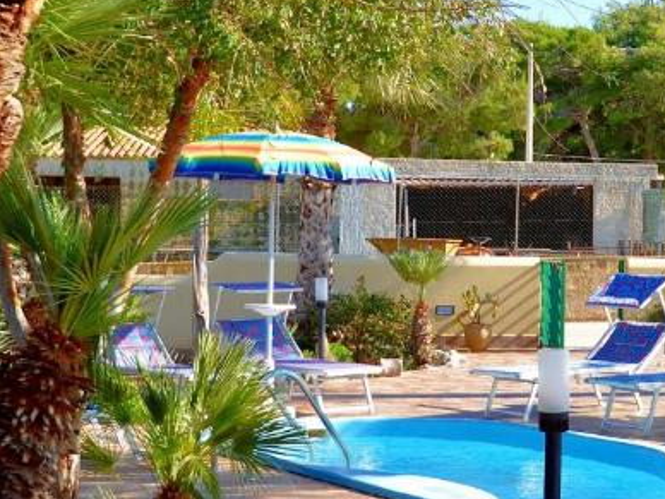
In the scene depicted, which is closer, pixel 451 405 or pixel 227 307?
pixel 451 405

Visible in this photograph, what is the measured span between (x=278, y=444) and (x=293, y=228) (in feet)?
53.7

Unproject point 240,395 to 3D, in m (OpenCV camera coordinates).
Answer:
(-0.41, 0.65, 6.97)

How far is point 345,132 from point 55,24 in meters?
28.8

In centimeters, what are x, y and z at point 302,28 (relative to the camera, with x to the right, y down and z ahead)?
(-18, -140, 983)

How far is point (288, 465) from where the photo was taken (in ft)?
37.9

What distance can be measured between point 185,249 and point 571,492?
41.3 feet

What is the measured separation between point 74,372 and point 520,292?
551 inches

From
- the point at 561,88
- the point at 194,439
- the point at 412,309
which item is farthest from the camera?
the point at 561,88

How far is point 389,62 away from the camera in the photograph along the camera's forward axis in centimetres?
1034

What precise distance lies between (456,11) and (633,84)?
29816 millimetres

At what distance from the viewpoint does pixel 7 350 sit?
7.23 m

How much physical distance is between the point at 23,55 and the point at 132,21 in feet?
4.50

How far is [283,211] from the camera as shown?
77.1 feet

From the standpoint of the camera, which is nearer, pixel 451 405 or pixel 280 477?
pixel 280 477

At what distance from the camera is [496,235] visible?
27.2 m

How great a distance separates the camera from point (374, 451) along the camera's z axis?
13.2 meters

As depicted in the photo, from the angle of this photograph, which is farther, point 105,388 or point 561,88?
point 561,88

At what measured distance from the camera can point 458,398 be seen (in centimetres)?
1529

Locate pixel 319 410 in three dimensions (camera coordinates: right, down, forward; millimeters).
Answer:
(-88, 1176, 11249)

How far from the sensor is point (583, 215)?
2695cm

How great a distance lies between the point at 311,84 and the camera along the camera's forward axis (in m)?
10.8

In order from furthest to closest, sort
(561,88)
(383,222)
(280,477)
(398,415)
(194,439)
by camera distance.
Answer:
(561,88)
(383,222)
(398,415)
(280,477)
(194,439)
